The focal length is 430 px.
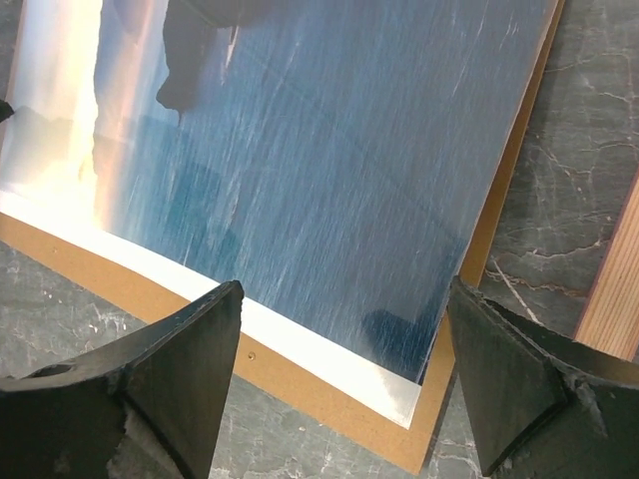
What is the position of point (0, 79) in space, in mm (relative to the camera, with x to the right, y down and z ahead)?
(-277, -139, 392)

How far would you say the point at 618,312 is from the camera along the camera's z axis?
0.447ft

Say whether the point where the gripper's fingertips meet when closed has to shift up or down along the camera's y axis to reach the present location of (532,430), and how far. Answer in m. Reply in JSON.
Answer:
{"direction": "down", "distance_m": 0.018}

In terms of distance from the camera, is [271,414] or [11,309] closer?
[271,414]

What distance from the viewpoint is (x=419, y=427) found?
7.37 inches

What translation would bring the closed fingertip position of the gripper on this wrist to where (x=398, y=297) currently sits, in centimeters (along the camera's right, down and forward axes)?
(2.7, 0.9, 4.4)

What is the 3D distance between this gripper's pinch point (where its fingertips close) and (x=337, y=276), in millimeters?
60

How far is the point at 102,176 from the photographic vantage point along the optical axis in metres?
0.306

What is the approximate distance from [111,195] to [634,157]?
0.974 ft

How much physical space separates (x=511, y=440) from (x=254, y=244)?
6.74 inches

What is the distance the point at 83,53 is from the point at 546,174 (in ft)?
1.063

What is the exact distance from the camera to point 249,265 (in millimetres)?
237

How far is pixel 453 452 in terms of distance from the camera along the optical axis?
182 millimetres

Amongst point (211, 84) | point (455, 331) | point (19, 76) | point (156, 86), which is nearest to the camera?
point (455, 331)

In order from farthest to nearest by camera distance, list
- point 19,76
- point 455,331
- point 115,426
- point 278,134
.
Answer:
point 19,76
point 278,134
point 455,331
point 115,426

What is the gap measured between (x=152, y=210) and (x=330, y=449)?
178 millimetres

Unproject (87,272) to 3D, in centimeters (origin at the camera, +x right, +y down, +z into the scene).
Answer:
(-16.2, 2.3, 31.2)

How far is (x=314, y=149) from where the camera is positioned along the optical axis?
8.59 inches

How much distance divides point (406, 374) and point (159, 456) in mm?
128

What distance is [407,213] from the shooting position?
0.192 m

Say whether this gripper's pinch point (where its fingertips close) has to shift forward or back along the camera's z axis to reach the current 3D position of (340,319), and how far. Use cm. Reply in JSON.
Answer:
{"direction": "forward", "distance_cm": 5.9}

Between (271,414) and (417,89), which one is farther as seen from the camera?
(271,414)

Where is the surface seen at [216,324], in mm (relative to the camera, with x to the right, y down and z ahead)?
(-28, 23, 120)

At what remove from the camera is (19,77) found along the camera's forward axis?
1.212 ft

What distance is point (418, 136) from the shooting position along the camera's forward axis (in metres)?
0.190

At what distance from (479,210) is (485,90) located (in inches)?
1.98
